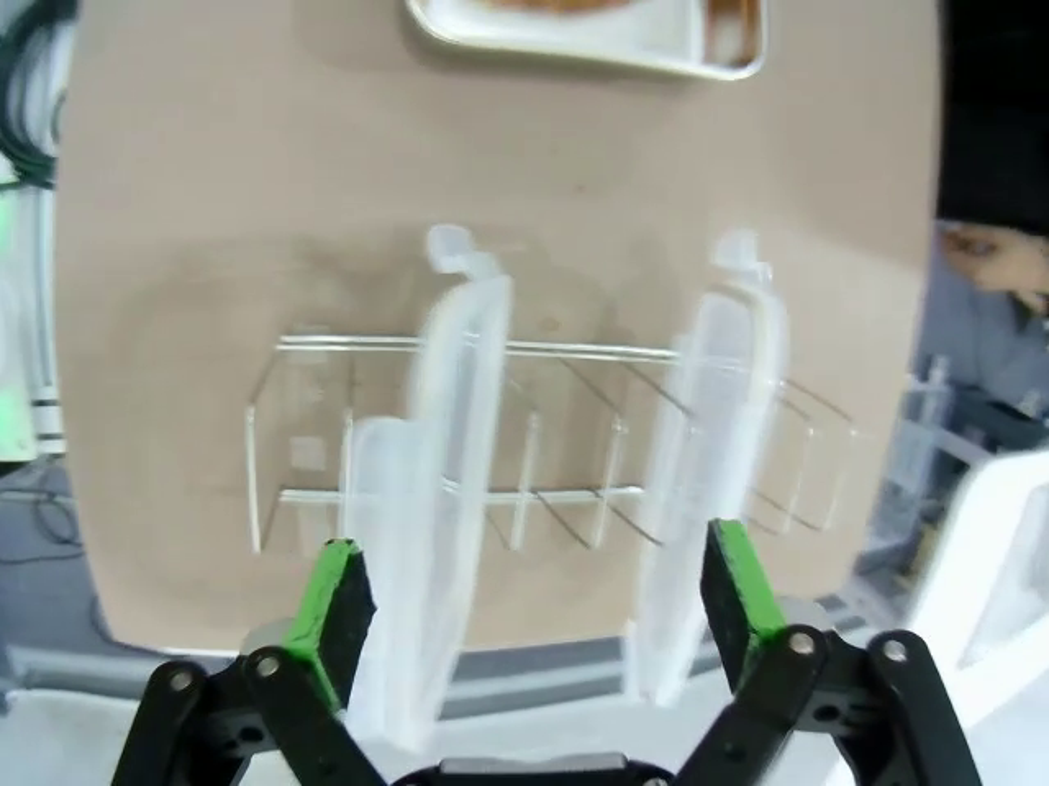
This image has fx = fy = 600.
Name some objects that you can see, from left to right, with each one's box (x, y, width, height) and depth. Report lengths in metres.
1. metal wire rack: [244, 332, 613, 221]; 0.376 m
2. white tray: [405, 0, 362, 80]; 0.293 m
3. white chair: [900, 450, 149, 280]; 0.611 m

